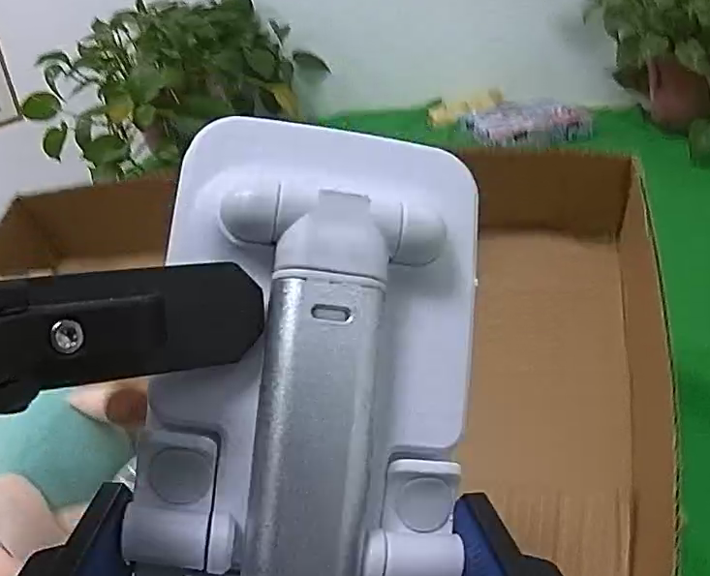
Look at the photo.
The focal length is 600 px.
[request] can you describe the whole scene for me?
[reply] a white and silver folding phone stand is held up close to the camera, with dark gripper parts at the bottom corners and a black arm-like piece reaching in from the left. behind it is an open cardboard box on a green surface, with something teal and pinkish at the lower left. leafy plants and a pale wall are in the background.
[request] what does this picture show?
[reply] a gripper's view of a white and silver phone stand held over an open cardboard box, with leafy plants behind it.
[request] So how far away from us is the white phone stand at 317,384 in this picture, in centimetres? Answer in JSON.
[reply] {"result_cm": 10.9}
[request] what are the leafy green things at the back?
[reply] potted plants
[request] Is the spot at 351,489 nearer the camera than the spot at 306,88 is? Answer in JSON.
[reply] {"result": true}
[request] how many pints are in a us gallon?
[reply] 8 pints
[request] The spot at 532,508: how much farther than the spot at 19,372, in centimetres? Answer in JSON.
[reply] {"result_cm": 20.7}
